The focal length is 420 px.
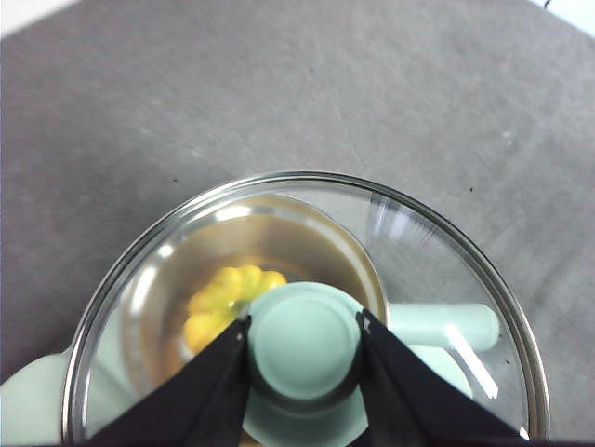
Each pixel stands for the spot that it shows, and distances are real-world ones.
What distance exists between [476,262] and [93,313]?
140 mm

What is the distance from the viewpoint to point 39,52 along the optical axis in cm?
49.2

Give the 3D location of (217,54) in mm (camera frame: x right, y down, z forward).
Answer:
(-107, -207, 518)

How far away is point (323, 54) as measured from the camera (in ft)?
1.773

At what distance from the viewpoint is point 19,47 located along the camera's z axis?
49.2cm

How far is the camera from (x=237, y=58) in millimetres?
520

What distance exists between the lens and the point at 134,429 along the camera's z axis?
7.0 cm

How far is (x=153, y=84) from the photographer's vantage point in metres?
0.487

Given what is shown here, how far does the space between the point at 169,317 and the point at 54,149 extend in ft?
1.179

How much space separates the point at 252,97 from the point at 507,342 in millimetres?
414

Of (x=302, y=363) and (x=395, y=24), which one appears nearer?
(x=302, y=363)

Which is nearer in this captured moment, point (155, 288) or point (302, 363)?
point (302, 363)

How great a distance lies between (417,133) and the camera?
1.648 ft

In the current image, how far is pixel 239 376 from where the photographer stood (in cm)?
10.1

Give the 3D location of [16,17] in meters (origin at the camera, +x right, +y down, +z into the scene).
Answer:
(-0.339, -0.243, 0.494)

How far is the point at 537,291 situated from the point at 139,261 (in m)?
0.408

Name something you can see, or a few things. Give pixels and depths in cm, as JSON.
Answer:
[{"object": "little green knob", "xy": [305, 338], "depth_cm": 10.5}]

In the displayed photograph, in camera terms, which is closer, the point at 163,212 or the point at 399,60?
the point at 163,212
